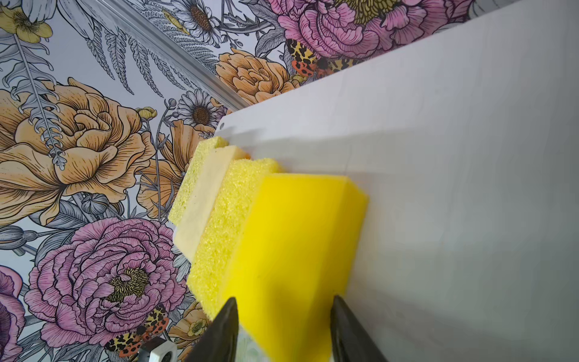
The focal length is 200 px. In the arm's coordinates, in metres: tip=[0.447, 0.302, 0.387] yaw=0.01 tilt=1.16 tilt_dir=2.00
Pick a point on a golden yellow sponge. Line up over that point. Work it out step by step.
Golden yellow sponge: pixel (246, 174)
Spot straight below the gripper: (287, 308)
Gap right in the picture ≈ -0.049 m
Gap up in the picture ≈ 0.097 m
Picture right, in the arm's axes = (cos(yaw), sin(yaw)) = (cos(0.01), sin(0.01)) = (1.000, 0.010)
Picture up, in the arm's axes = (-sin(yaw), cos(yaw)) = (-0.010, 1.000)
Move = gap right * picture right + gap up * picture up = -0.049 * (1.000, 0.010) + 0.097 * (-0.010, 1.000) = (-0.050, 0.097) m
Target = tip + move = (0.447, 0.302) + (-0.050, 0.097) = (0.397, 0.399) m
Length of the move = sqrt((-0.050)^2 + 0.097^2) = 0.109 m
Lined up to begin with (within 0.02 m)? 0.109 >= 0.02, so no
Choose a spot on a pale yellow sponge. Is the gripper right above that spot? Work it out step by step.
Pale yellow sponge: pixel (179, 204)
Spot straight below the gripper: (287, 308)
Gap right in the picture ≈ -0.208 m
Gap up in the picture ≈ 0.127 m
Picture right, in the arm's axes = (cos(yaw), sin(yaw)) = (cos(0.01), sin(0.01)) = (1.000, 0.010)
Picture up, in the arm's axes = (-sin(yaw), cos(yaw)) = (-0.010, 1.000)
Move = gap right * picture right + gap up * picture up = -0.208 * (1.000, 0.010) + 0.127 * (-0.010, 1.000) = (-0.209, 0.125) m
Target = tip + move = (0.447, 0.302) + (-0.209, 0.125) = (0.238, 0.427) m
Length of the move = sqrt((-0.209)^2 + 0.125^2) = 0.244 m
Lined up (within 0.02 m)? 0.244 >= 0.02, so no
